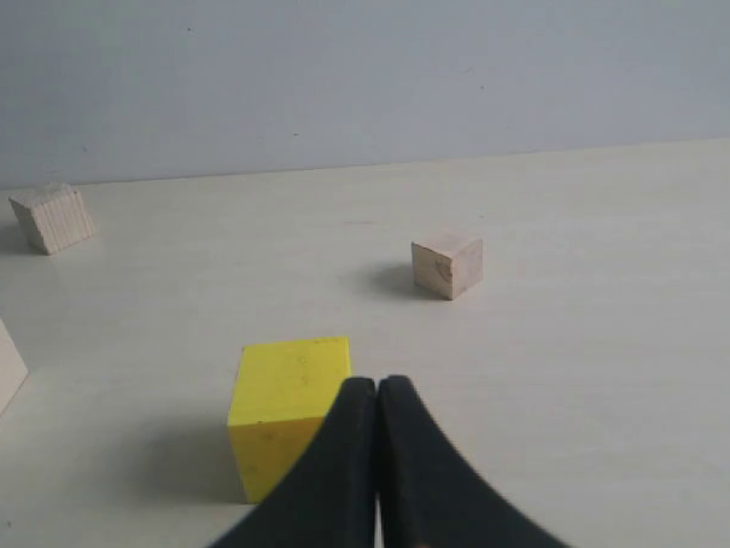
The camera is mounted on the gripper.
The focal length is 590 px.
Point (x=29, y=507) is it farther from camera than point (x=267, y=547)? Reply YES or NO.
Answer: YES
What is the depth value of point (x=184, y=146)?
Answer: 69.0 centimeters
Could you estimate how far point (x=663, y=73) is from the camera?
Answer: 61.6 centimeters
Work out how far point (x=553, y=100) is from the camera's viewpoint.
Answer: 63.8 centimeters
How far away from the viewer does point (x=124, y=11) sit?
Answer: 61.1 centimeters
